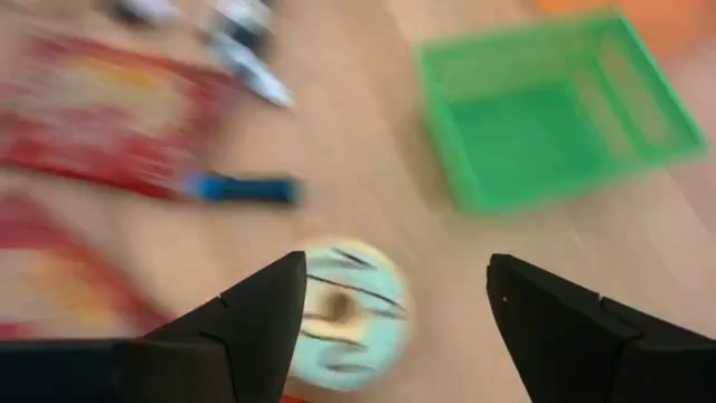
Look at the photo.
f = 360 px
How far away from the viewer does pixel (571, 298) sit? approx. 73 millimetres
How far into the scene is pixel (191, 204), counting from the camera? approx. 237 millimetres
I want to know how far pixel (24, 122) is from pixel (571, 298). approx. 317 millimetres
Which is more close to camera, pixel (130, 171) or pixel (224, 115)? pixel (130, 171)
What distance is pixel (235, 319) from the camera at? approx. 65 millimetres
Camera-to-pixel (24, 122) range? approx. 234 millimetres
Along the viewing direction, how far away is pixel (145, 302)? approx. 216 millimetres
